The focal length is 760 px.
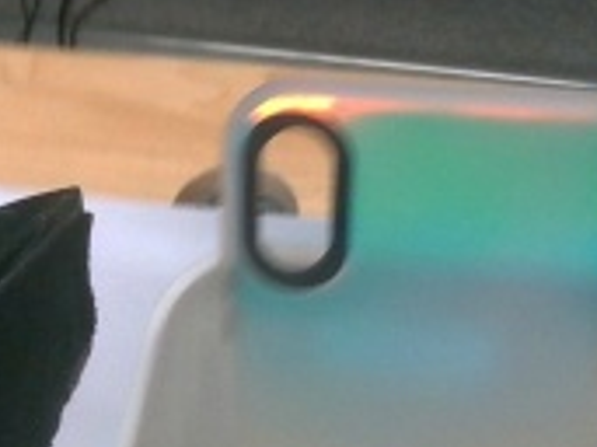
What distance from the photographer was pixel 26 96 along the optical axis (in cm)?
33.8

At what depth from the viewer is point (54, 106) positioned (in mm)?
334

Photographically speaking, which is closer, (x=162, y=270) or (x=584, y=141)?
(x=584, y=141)

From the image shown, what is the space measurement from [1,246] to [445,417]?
0.319 ft

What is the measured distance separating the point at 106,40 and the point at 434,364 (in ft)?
4.110

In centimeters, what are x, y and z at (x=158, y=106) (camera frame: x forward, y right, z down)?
(33.3, -6.1, -5.2)

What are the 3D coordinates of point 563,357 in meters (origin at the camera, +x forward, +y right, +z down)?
(0.141, 0.049, 0.025)

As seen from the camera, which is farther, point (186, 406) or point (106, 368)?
point (106, 368)

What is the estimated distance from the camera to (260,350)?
5.75 inches

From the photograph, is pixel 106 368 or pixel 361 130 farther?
pixel 106 368

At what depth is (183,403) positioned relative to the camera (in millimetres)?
145

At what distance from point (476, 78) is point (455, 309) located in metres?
1.156

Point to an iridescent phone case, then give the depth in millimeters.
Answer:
(438, 350), 142 millimeters

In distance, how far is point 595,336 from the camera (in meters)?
0.139

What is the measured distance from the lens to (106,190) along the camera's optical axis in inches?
11.85

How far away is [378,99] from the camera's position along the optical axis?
125 millimetres

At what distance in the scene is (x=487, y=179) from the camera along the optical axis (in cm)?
12.8

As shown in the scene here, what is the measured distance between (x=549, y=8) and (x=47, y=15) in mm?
891
